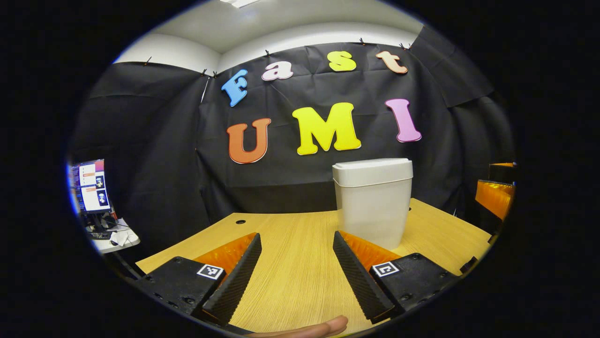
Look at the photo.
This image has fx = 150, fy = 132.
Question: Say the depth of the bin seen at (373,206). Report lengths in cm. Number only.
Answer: 29.6

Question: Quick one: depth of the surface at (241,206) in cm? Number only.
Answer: 83.2

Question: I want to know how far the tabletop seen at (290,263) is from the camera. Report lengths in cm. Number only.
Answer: 33.3

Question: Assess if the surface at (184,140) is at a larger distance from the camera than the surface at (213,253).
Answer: yes

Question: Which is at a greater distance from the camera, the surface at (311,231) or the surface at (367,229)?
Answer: surface at (311,231)

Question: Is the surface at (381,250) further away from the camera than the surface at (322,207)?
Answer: no

